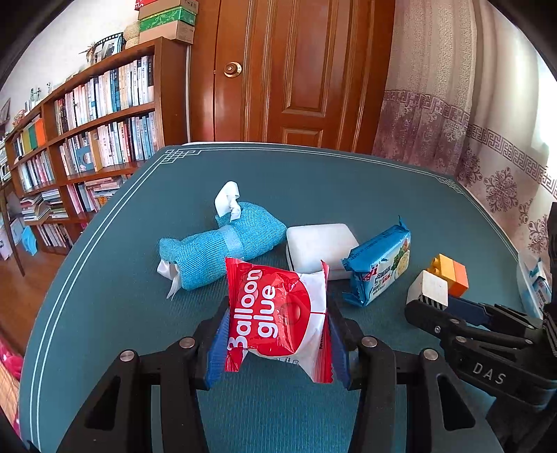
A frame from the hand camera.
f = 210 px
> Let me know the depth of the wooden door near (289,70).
64.6cm.
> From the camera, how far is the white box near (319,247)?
16.9cm.
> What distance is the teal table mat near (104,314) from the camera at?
13.1cm.
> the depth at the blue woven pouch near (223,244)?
16.0cm.
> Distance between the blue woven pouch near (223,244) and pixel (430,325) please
16.4cm.
